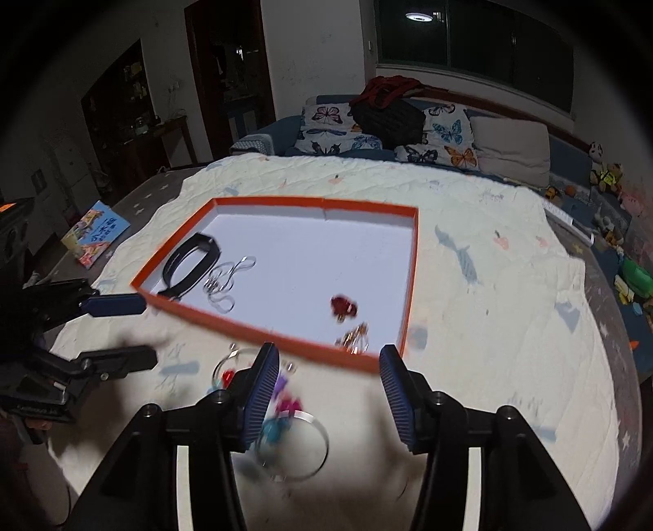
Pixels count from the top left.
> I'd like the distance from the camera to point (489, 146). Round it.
1.23 metres
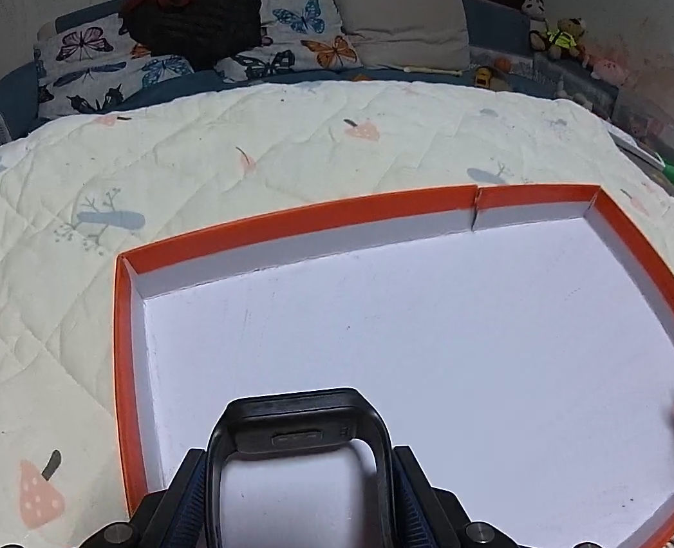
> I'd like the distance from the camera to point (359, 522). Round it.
0.13 metres
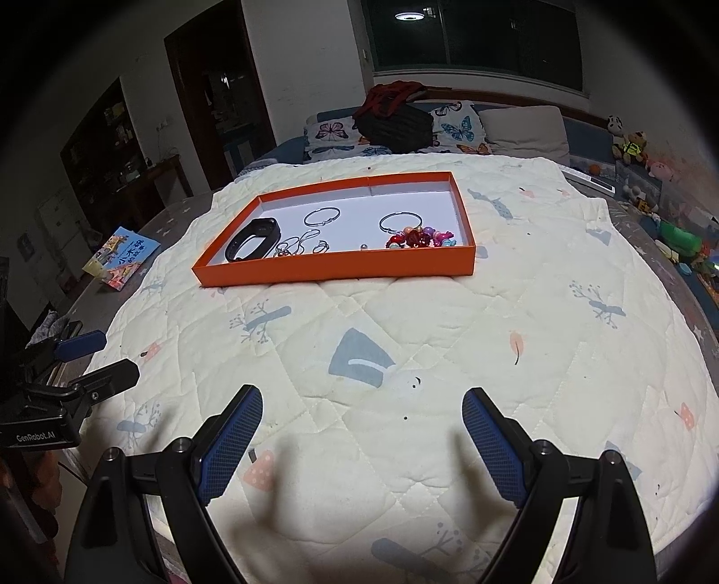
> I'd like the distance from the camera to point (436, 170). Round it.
0.40 metres
